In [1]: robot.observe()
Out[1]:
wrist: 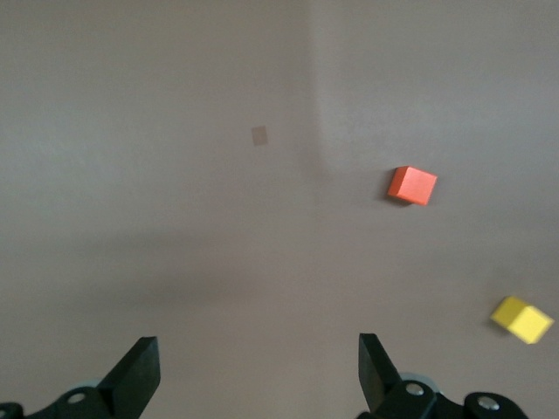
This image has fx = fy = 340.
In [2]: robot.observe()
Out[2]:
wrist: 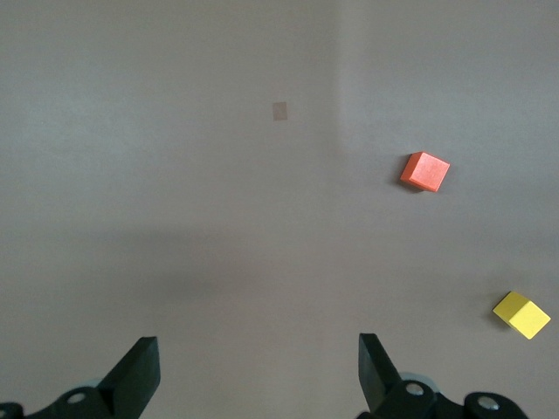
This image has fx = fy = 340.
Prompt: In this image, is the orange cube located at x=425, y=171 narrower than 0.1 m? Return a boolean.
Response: True

